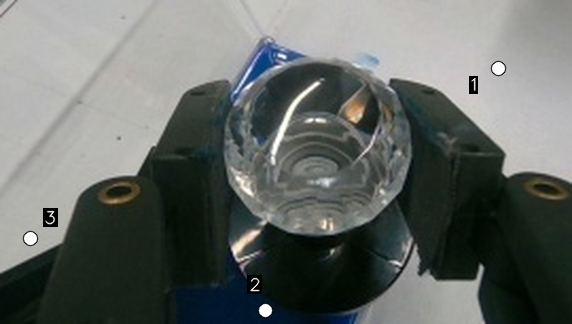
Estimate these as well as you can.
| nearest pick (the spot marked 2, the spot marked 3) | the spot marked 2 |
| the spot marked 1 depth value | 20.9 centimeters |
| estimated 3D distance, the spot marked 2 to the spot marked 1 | 14.9 centimeters |
